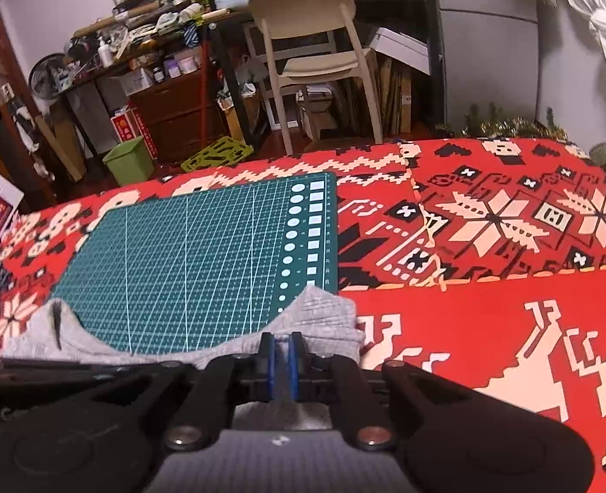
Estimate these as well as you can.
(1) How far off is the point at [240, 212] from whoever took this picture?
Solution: I'd estimate 30.1 cm.
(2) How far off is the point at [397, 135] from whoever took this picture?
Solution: I'd estimate 144.0 cm.
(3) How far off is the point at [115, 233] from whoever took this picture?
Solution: I'd estimate 32.5 cm.
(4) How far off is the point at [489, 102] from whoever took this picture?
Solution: I'd estimate 116.3 cm.
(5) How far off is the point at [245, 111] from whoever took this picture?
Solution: I'd estimate 141.1 cm.
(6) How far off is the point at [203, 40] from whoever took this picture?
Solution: I'd estimate 124.7 cm.
